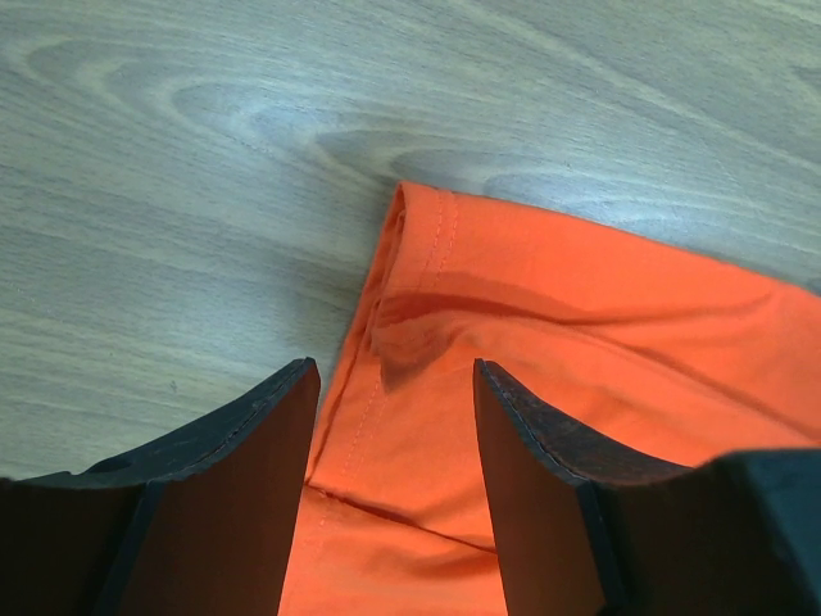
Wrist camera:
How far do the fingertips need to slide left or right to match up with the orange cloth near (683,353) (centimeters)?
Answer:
12.0 centimeters right.
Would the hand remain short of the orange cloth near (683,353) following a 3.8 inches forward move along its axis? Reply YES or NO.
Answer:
NO.
